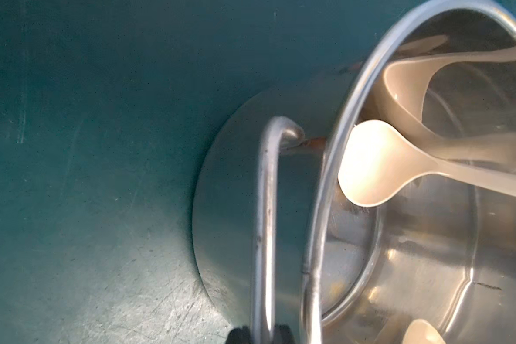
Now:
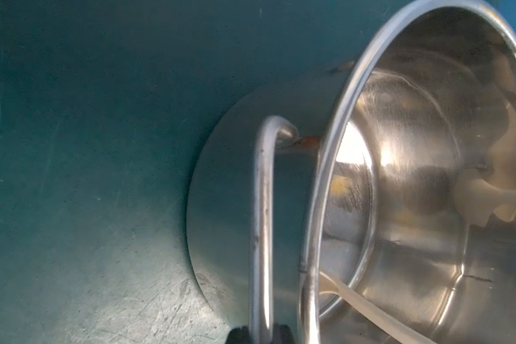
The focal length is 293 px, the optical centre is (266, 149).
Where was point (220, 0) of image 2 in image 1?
[235, 4]
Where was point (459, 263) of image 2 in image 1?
[468, 270]
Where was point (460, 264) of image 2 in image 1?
[469, 271]
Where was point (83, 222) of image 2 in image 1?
[102, 221]
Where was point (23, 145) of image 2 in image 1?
[45, 147]
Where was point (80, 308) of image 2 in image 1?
[98, 304]
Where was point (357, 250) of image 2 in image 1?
[363, 253]
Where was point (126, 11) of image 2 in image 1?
[144, 16]
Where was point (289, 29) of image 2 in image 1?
[302, 32]
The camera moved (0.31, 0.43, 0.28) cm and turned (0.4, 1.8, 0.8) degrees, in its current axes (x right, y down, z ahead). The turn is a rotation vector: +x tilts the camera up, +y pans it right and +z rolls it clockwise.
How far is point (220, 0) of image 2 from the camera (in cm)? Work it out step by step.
Same point in image 1: (235, 4)
Lens distortion: small, but non-square pixels can throw off triangulation
Depth: about 25.9 cm
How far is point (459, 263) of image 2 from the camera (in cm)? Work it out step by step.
Same point in image 1: (468, 270)
Lens distortion: small, but non-square pixels can throw off triangulation
Depth: about 27.2 cm
